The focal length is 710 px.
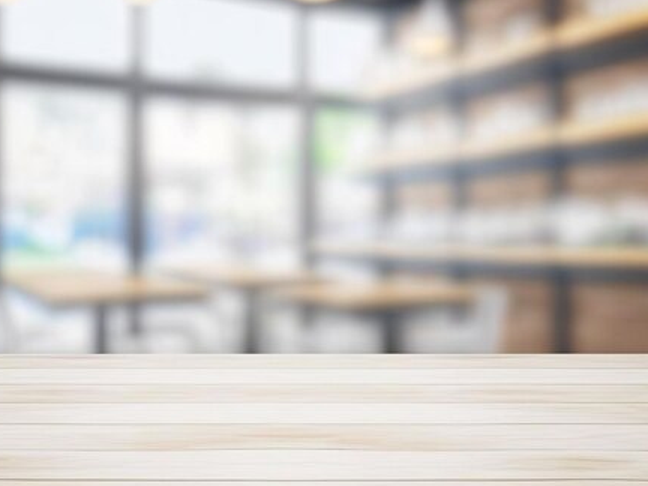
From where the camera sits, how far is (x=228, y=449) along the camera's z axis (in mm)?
743

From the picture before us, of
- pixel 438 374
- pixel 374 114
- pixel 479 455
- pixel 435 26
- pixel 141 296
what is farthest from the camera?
pixel 374 114

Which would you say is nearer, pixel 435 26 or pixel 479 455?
pixel 479 455

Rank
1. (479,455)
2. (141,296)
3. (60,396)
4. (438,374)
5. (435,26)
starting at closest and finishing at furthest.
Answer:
1. (479,455)
2. (60,396)
3. (438,374)
4. (141,296)
5. (435,26)

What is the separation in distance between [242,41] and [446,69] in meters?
2.01

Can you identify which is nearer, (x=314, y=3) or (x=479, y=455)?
(x=479, y=455)

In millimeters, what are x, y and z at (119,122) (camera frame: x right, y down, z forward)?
(-1701, -1003, 5818)

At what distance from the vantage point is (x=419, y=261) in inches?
231

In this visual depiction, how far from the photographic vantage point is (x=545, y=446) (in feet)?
2.55

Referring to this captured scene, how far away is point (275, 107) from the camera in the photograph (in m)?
6.52

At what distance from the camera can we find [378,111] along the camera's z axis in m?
6.45

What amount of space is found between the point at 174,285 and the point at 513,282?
2586 millimetres

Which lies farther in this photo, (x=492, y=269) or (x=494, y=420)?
(x=492, y=269)

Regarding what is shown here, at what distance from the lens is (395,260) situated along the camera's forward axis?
243 inches

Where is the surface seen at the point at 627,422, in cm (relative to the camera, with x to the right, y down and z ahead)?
(36, 21, 87)

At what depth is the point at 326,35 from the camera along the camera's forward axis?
6.77 m

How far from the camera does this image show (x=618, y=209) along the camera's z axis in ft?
13.5

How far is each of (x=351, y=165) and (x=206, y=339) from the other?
2.21 meters

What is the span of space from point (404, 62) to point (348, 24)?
1.20 meters

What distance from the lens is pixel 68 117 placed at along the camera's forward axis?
5.68 m

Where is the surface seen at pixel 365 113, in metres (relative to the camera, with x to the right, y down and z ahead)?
(0.38, -1.21, 6.65)

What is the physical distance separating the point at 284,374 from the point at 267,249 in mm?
5742

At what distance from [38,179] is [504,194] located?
11.9ft
